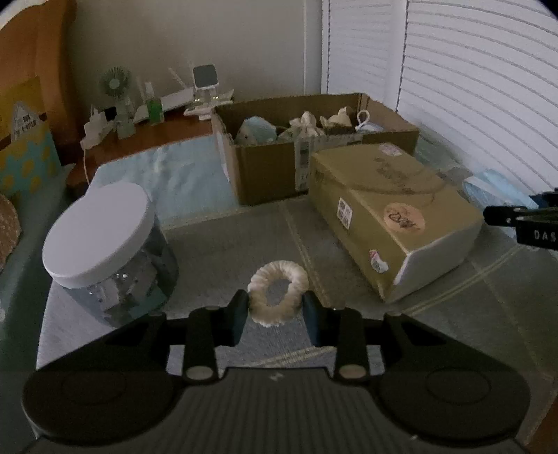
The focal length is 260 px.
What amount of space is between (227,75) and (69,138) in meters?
0.567

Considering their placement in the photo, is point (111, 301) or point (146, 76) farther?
point (146, 76)

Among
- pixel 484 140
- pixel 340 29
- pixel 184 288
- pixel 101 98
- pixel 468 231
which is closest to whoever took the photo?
pixel 468 231

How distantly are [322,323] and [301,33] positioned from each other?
97.9 centimetres

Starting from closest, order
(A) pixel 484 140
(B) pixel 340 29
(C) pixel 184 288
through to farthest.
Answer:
(C) pixel 184 288, (A) pixel 484 140, (B) pixel 340 29

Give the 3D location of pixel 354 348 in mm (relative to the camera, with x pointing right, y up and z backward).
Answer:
(24, -34, -70)

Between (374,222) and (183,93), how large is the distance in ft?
2.566

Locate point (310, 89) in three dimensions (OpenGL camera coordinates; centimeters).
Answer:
(13.0, 55.1, -87.0)

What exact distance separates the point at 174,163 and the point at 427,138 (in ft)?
1.451

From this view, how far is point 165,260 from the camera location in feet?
0.611

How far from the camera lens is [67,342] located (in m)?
0.153

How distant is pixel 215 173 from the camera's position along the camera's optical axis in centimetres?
31.2

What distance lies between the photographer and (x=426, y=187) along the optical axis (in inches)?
6.94

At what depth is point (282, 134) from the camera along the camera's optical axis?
1.018ft

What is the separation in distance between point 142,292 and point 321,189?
0.170m

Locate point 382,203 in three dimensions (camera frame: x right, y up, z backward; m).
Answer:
(0.072, 0.021, -0.163)

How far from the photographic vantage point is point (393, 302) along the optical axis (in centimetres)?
17.6

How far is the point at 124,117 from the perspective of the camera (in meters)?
0.572

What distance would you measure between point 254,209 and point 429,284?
177mm

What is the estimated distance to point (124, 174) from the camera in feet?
1.088

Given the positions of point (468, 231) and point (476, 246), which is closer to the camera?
point (468, 231)

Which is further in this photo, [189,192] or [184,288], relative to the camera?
[189,192]

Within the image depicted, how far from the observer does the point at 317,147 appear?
23.3 cm
